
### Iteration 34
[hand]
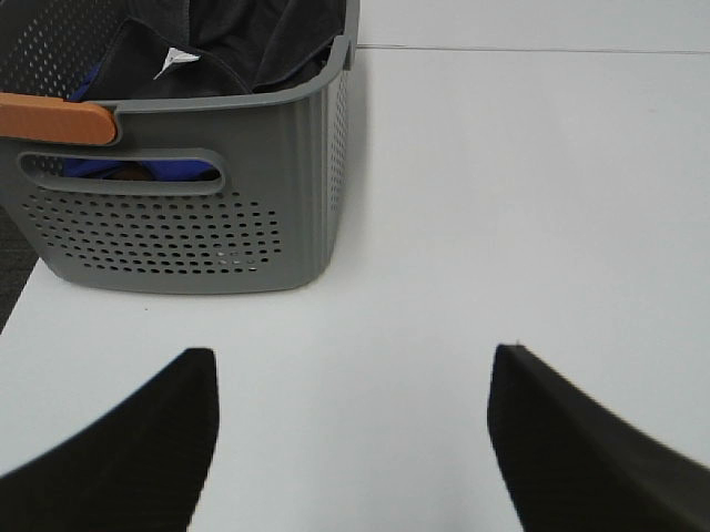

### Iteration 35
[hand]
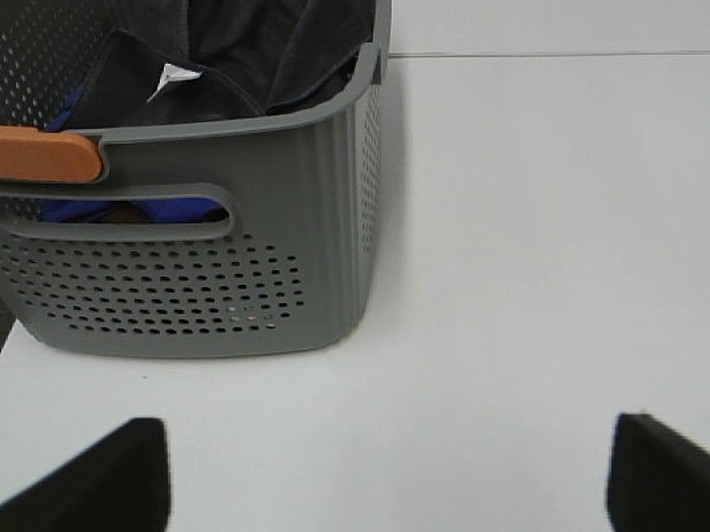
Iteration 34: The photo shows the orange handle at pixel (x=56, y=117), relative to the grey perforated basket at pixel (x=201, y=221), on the left.
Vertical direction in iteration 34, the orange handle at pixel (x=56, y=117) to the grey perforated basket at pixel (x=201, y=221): down.
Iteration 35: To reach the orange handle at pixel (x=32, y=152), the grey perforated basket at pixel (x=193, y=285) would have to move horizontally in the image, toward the left.
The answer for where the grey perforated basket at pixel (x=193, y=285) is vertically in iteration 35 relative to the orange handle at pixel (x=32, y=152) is down.
